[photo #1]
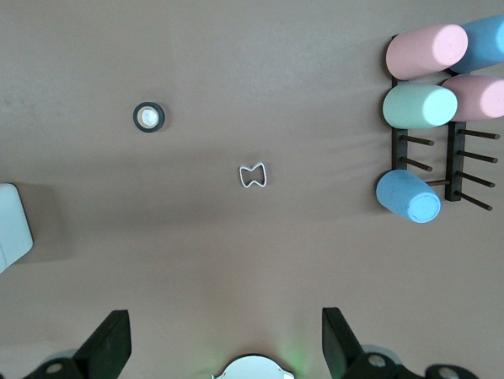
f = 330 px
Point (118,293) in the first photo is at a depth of 686 mm.
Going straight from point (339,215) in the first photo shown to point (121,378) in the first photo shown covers 629 mm.
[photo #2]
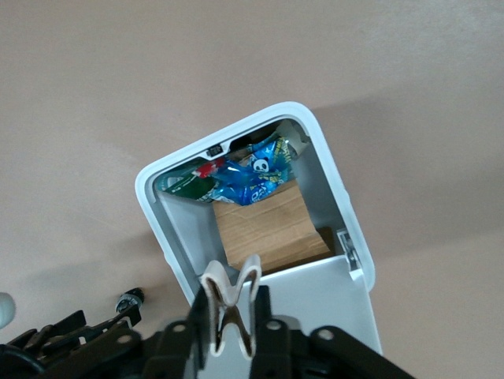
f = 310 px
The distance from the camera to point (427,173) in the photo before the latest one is 627 mm.
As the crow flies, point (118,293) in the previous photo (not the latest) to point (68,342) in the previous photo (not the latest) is 182 mm.
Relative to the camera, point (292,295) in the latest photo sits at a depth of 229 mm.
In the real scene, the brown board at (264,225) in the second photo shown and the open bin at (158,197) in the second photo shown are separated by 88 mm, point to point.
